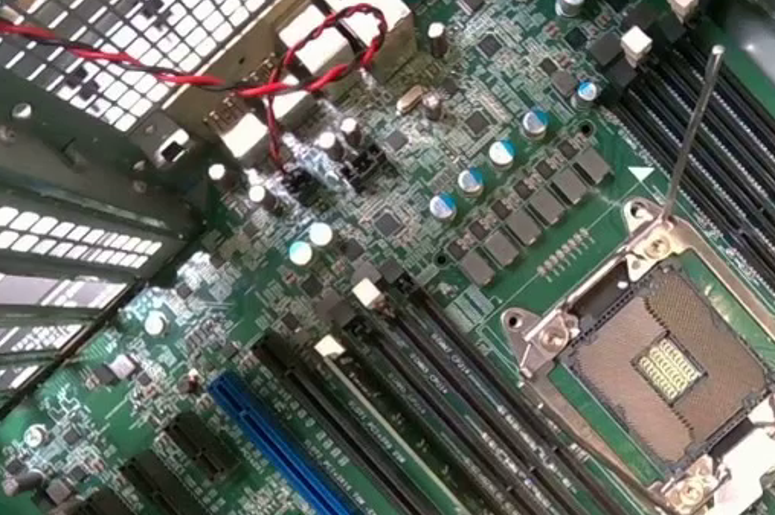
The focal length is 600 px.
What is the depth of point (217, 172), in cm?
19.5
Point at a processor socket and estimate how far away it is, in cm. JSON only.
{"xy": [675, 374], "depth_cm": 20.5}
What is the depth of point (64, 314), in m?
0.186
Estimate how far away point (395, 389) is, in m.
0.207
